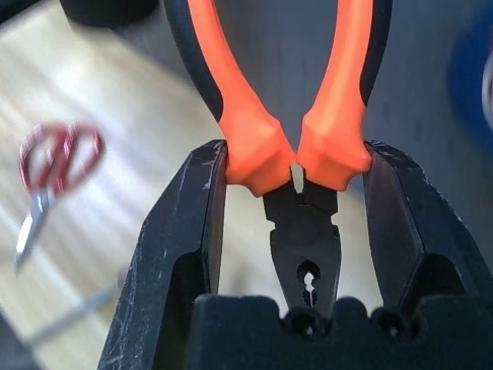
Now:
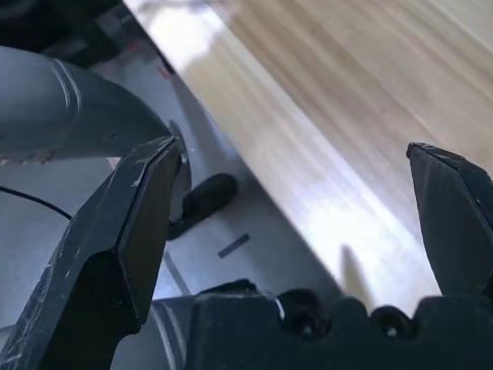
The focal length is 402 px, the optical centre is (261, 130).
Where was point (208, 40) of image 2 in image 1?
out of view
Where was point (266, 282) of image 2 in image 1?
out of view
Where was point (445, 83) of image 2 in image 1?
out of view
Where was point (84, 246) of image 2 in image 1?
on the gripper
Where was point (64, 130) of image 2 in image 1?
out of view
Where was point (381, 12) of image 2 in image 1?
hidden
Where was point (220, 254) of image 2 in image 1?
out of view
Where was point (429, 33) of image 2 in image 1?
hidden
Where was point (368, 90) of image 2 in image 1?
out of view
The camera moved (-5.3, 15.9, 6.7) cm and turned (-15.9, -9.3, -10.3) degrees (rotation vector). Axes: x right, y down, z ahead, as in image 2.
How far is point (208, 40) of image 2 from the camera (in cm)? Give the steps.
Match in image 1: out of view, so can't triangulate
Depth: about 32.2 cm
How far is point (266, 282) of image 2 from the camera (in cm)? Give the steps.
Match in image 1: out of view, so can't triangulate
Depth: about 81.8 cm
